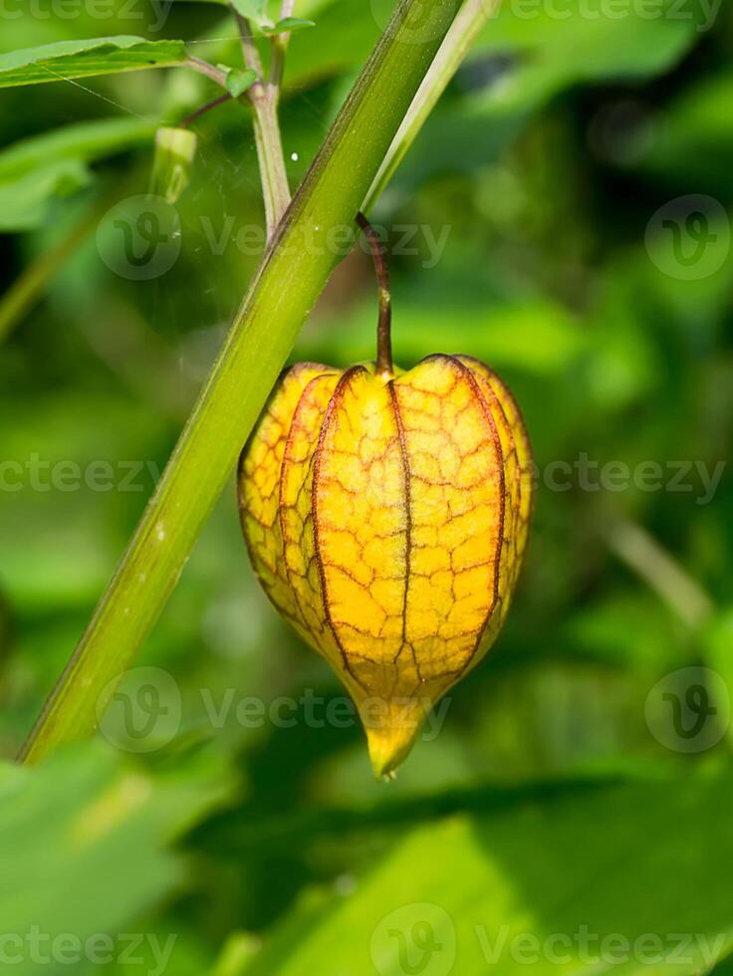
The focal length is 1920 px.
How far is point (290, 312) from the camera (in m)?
0.15
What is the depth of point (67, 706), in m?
0.15
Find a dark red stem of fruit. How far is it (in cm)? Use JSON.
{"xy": [382, 297], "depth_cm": 15.7}
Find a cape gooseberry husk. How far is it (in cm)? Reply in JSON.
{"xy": [388, 528], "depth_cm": 15.3}
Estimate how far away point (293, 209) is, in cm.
14.7
